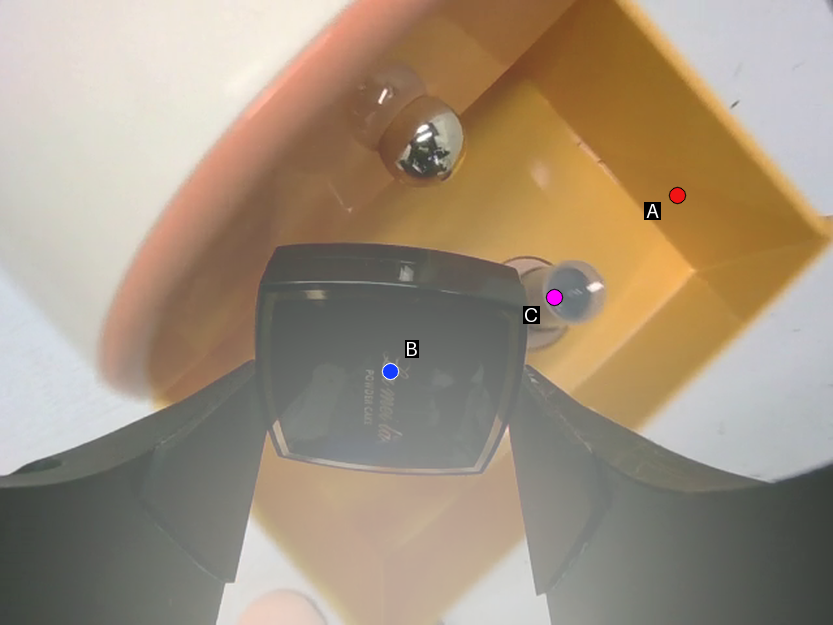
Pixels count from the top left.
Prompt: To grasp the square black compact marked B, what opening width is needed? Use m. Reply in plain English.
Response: roughly 0.069 m

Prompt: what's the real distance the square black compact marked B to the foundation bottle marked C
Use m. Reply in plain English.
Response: approx 0.054 m

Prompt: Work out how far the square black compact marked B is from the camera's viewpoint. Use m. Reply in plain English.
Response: I'd say 0.130 m.

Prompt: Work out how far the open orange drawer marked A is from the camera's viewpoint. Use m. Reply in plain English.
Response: It's about 0.226 m away.

